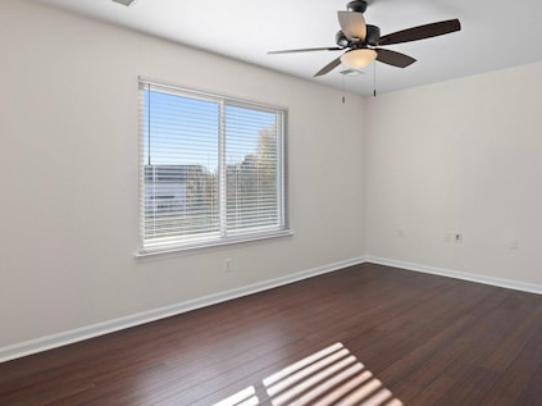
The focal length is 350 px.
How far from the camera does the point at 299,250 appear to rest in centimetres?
461

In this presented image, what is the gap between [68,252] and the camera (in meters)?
2.82

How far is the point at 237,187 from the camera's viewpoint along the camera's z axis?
403 centimetres

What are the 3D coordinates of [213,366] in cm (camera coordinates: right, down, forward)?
(-39, 112, 247)

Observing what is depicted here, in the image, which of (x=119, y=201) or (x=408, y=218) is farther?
(x=408, y=218)

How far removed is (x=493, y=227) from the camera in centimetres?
430

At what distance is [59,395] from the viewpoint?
2164 millimetres

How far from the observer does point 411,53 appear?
11.8 feet

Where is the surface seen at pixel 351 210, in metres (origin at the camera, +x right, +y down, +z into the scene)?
(1.24, 0.11, 5.39)

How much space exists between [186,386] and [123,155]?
192 centimetres

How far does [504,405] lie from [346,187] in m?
3.56

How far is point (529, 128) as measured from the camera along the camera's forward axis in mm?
3959

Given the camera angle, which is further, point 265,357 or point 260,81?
point 260,81

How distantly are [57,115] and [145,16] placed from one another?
105cm

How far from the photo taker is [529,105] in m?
3.94

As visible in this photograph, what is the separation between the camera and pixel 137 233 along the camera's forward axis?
318cm

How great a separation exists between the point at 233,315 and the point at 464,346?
6.44ft

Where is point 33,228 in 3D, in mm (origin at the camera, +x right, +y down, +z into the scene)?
(-1741, 185, 2656)

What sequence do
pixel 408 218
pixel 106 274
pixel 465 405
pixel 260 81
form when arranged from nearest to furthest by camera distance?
pixel 465 405 → pixel 106 274 → pixel 260 81 → pixel 408 218

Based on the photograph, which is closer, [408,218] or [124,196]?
[124,196]

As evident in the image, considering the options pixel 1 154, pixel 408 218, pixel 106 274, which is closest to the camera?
pixel 1 154

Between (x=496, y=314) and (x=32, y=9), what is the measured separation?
4.71m

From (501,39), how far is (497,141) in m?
1.40
